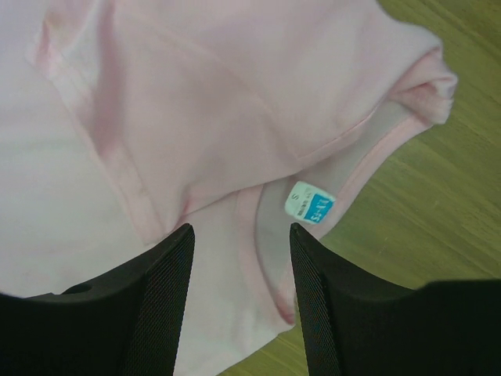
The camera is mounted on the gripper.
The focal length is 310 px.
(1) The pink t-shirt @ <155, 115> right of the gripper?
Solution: nope
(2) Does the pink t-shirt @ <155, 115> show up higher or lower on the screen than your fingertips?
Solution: higher
